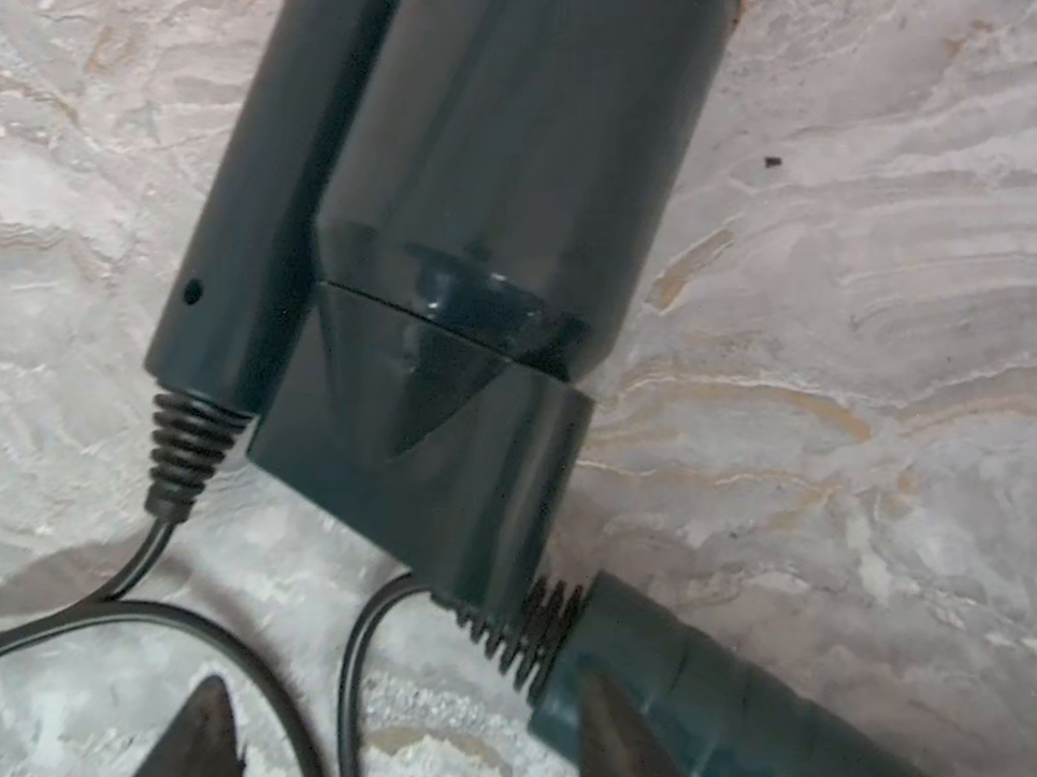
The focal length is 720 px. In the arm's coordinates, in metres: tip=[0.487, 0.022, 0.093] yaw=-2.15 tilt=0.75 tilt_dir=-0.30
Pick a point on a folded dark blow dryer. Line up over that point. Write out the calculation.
Folded dark blow dryer: at (539, 60)
Going straight down, the gripper lands at: (479, 644)
Gap right in the image ≈ 0.018 m
Gap up in the image ≈ 0.094 m
Image right, in the arm's axes = (cos(yaw), sin(yaw)) = (cos(-2.15), sin(-2.15)) = (-0.547, -0.837)
Image up, in the arm's axes = (-sin(yaw), cos(yaw)) = (0.837, -0.547)
Move = gap right × image right + gap up × image up = 0.018 × (-0.547, -0.837) + 0.094 × (0.837, -0.547) = (0.069, -0.066) m
Goal = tip + move = (0.487, 0.022) + (0.069, -0.066) = (0.556, -0.044) m
Length of the move = √(0.069² + (-0.066)²) = 0.095 m
Lined up before moving (within 0.02 m)? 0.095 ≥ 0.02, so no
